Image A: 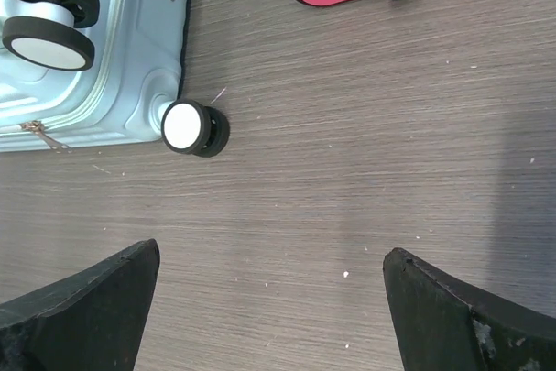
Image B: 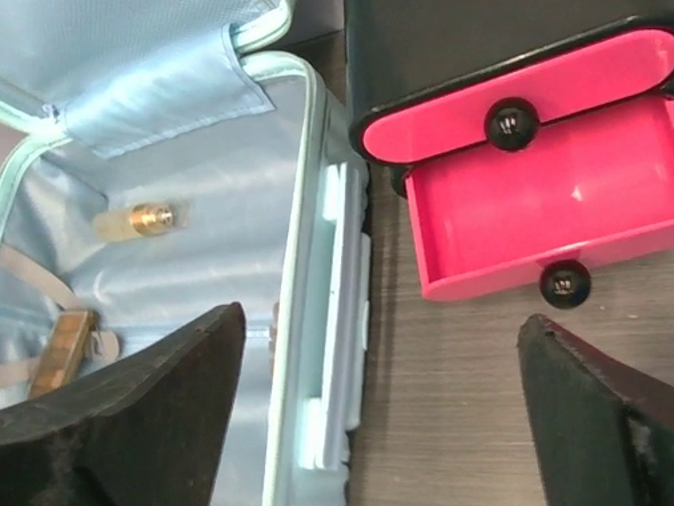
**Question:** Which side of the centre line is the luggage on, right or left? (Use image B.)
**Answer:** Left.

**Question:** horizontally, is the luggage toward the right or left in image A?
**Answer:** Left.

